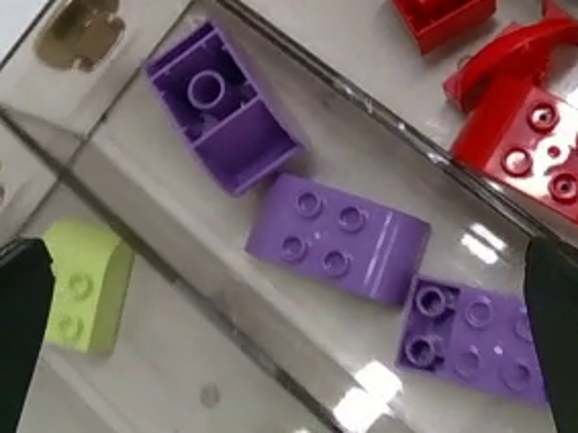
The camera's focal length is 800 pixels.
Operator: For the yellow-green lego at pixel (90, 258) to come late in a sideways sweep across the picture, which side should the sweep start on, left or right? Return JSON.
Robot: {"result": "right"}
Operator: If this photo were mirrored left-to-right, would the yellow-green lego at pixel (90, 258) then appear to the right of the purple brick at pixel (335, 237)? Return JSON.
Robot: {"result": "yes"}
